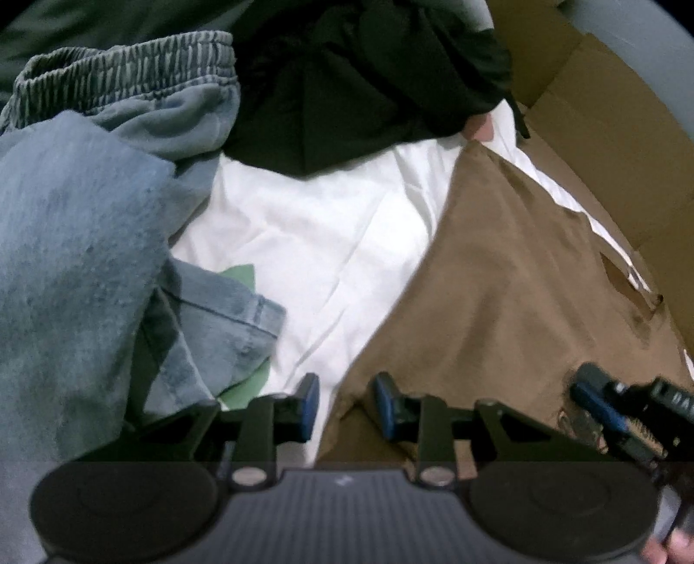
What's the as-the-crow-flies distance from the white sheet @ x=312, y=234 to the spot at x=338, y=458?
12.2 centimetres

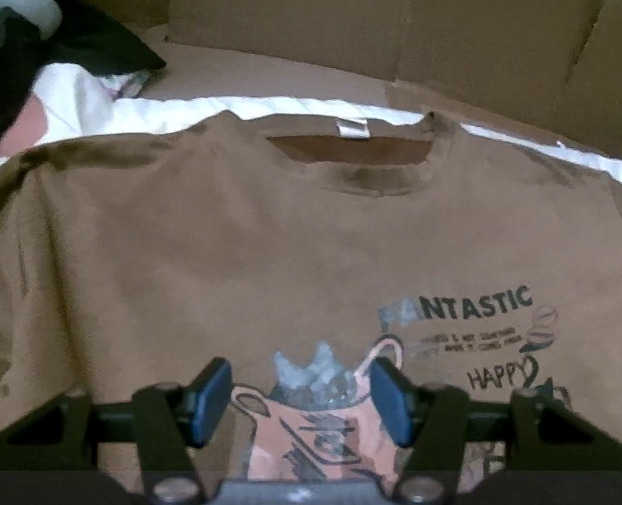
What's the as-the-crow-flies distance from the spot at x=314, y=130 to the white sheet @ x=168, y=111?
12.3 centimetres

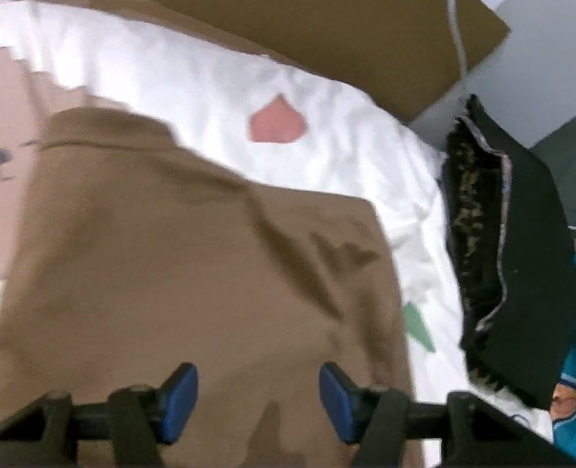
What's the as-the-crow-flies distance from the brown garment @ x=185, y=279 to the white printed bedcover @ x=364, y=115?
29.4 centimetres

